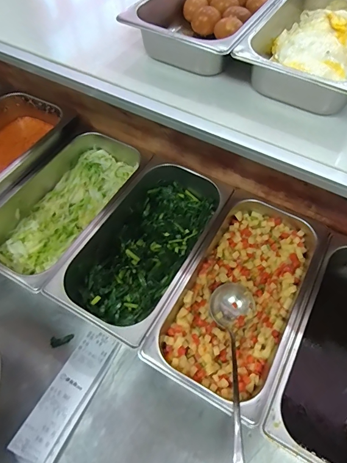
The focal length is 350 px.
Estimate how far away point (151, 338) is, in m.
0.52
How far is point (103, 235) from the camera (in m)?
0.57
